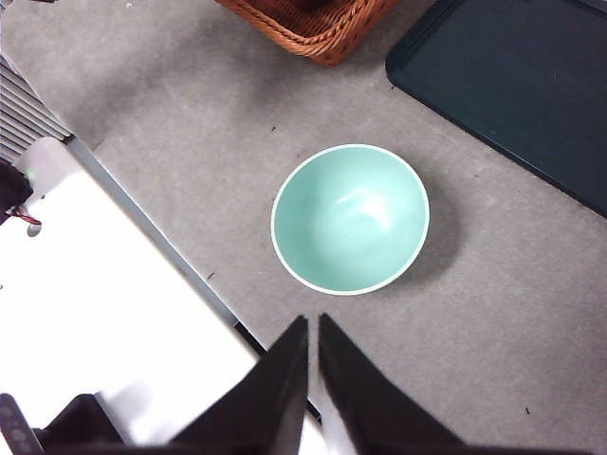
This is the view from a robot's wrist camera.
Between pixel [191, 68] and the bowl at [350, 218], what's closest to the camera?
the bowl at [350, 218]
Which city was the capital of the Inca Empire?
Cusco
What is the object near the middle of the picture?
A pale green bowl
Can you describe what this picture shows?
A pale green bowl sits on a grey surface, with part of a brown woven basket and a dark tray above it, a white object at the left, and dark gripper fingers at the bottom.
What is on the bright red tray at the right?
The tray is dark, not red, and the part in view looks empty.
